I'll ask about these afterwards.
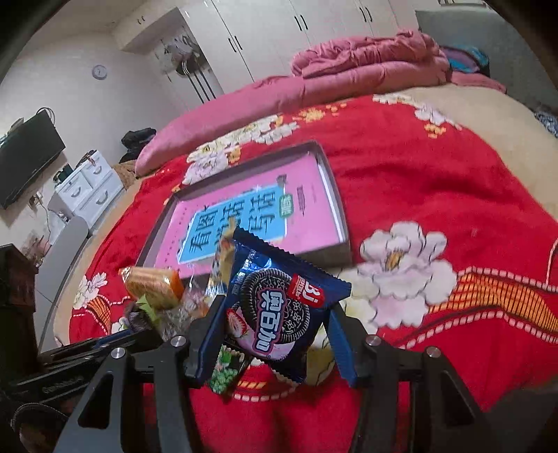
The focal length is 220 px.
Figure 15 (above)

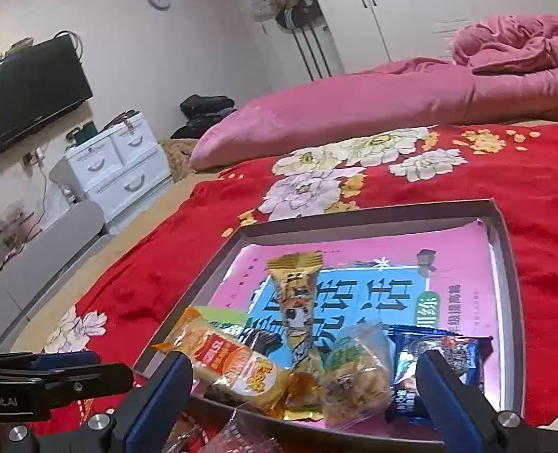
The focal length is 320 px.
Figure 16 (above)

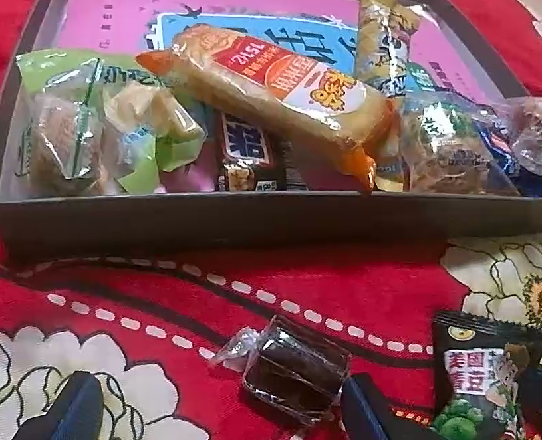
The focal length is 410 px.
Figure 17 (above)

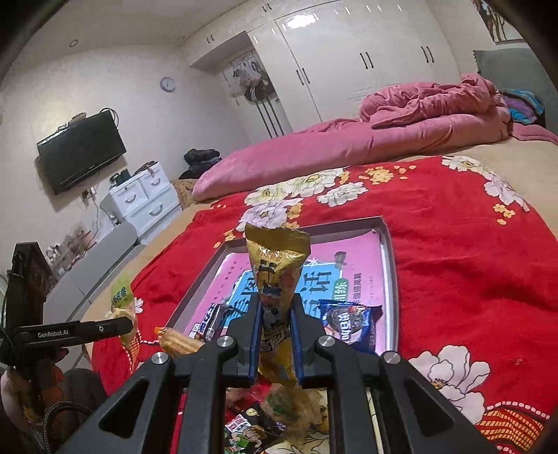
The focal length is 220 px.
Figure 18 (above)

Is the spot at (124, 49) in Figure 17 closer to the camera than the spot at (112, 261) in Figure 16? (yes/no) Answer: yes
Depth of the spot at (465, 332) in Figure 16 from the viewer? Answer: about 185 millimetres
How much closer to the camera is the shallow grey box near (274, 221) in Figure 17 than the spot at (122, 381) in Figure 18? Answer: 97 millimetres
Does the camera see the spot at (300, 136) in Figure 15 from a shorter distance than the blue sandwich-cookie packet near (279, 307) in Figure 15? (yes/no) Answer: no
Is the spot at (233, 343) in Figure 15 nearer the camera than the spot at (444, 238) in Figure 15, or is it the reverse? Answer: the spot at (233, 343) in Figure 15
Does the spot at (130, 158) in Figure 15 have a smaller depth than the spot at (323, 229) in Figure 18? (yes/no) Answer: no
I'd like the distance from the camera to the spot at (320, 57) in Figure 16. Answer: about 3049 millimetres
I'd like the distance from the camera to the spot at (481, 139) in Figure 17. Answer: about 184 millimetres
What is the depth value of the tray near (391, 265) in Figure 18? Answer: about 228 millimetres
